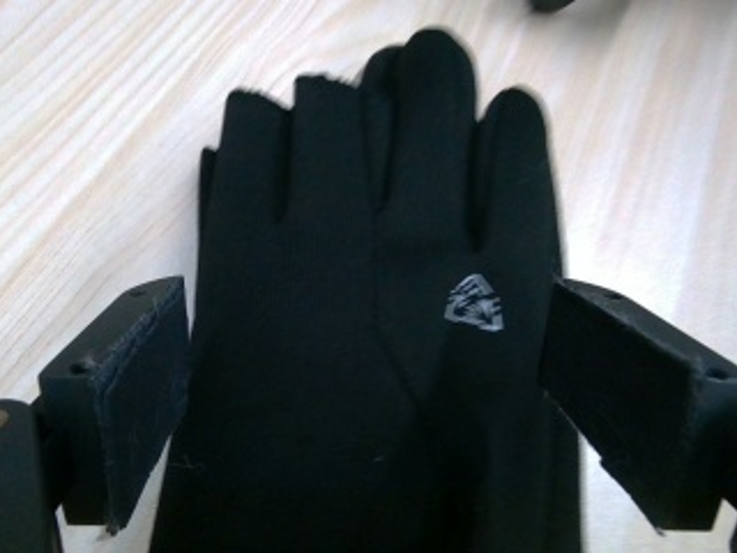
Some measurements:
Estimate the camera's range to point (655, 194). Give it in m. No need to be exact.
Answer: 0.19
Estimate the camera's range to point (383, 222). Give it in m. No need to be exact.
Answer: 0.16
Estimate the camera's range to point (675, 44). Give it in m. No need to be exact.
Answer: 0.22
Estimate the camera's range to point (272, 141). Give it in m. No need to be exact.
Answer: 0.17
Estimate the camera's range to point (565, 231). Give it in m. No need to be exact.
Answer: 0.17
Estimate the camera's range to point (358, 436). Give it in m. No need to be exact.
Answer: 0.12
